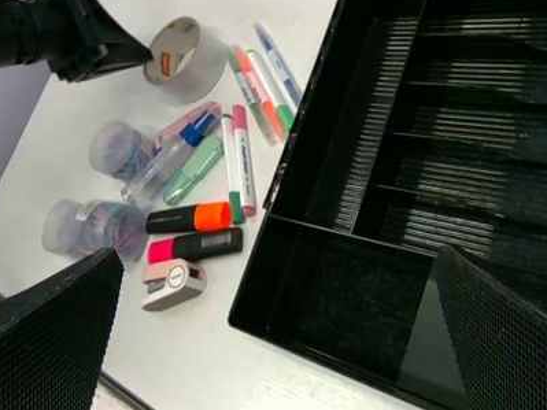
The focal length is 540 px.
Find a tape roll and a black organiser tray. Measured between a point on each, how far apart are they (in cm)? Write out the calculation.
Tape roll: at (188, 52), depth ≈ 57.5 cm
Black organiser tray: at (506, 106), depth ≈ 39.2 cm
Offset in the image plane ≈ 27.6 cm
Depth offset = 57.5 - 39.2 = 18.3 cm
Straight-line distance = sqrt(offset in the image plane^2 + depth offset^2) = sqrt(27.6^2 + 18.3^2) = 33.1 cm
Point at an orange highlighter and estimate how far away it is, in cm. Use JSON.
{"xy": [268, 107], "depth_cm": 52.9}
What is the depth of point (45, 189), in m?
0.71
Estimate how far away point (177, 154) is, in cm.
55.4
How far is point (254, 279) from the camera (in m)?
0.42
